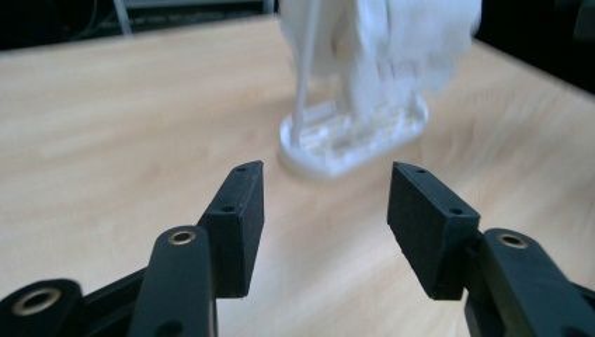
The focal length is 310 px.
Q: What's the depth to point (159, 166) (centimetres)?
A: 25.0 centimetres.
Q: Out of point (577, 101) and point (228, 106), which is closer in?
A: Point (228, 106).
Q: I'm wondering how far point (159, 166) is from point (410, 54). Use centimetres.
A: 21.2 centimetres.
Q: what depth is point (410, 54) at
Use centimetres.
A: 21.3 centimetres.
Q: how much further back is point (204, 17) compared to point (268, 250)
Use centimetres.
A: 174.8 centimetres.
Q: Tell me how far into the scene point (337, 44) sits, measured from the camera. Use centimetres.
A: 20.4 centimetres.
